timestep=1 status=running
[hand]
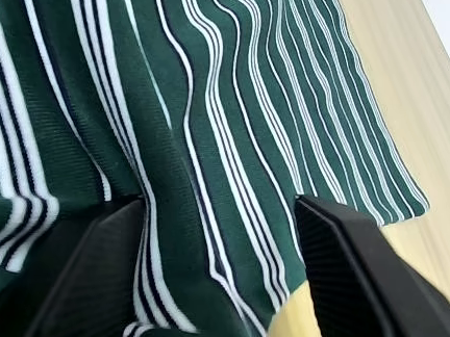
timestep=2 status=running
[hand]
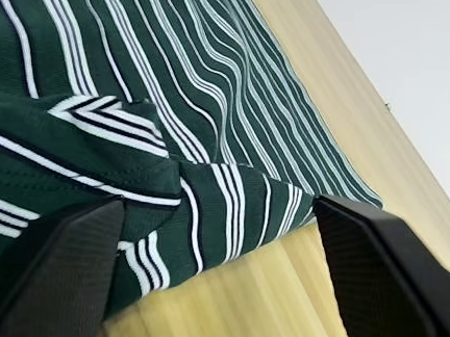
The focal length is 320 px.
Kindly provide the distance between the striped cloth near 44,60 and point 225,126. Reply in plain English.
~98 millimetres
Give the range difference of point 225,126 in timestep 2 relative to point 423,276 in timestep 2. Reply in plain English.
131 millimetres more distance.
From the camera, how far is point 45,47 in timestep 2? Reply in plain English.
124 millimetres, roughly.
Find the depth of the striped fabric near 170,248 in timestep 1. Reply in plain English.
About 96 millimetres from the camera.
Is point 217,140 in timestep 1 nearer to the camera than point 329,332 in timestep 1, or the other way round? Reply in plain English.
Point 329,332 in timestep 1 sits closer.
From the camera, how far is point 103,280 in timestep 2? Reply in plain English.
Depth: 86 millimetres.
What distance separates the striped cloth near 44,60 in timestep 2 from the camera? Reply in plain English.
Close to 121 millimetres.
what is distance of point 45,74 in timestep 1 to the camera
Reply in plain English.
Close to 89 millimetres.
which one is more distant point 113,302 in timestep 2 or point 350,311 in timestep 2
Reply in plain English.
Farther: point 113,302 in timestep 2
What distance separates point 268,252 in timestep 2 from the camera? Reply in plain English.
Depth: 162 millimetres.
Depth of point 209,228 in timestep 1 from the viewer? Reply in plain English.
110 millimetres or so.
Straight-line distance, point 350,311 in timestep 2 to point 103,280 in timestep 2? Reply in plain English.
I get 65 millimetres.
